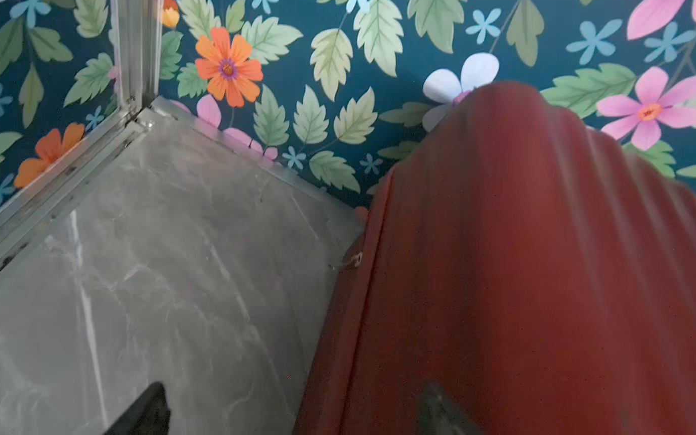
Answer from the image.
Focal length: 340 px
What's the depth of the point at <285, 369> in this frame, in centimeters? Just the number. 31.4
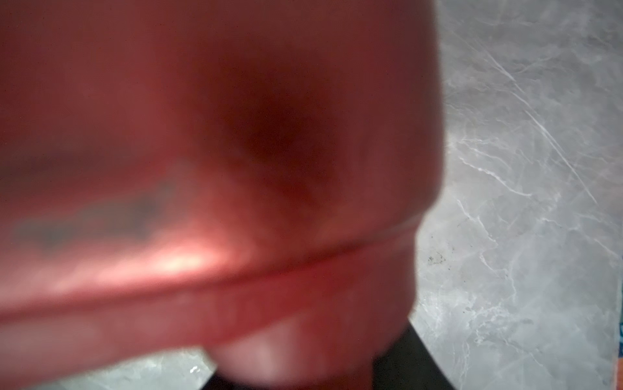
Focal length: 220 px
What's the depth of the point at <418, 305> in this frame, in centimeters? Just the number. 25.0
